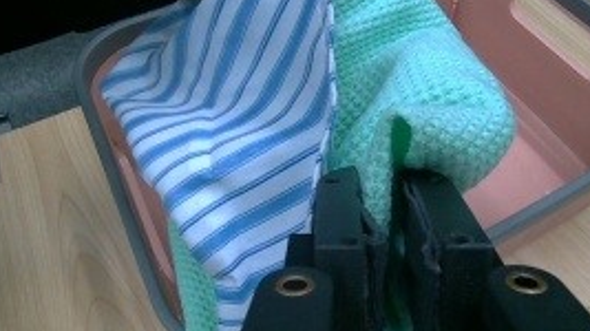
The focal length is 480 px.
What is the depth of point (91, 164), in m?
0.308
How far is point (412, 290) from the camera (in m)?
0.087
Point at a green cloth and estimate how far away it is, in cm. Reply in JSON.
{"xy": [423, 107], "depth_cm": 9.4}
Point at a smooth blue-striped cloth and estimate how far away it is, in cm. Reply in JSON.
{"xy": [222, 89], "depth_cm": 13.1}
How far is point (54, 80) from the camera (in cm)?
113.4
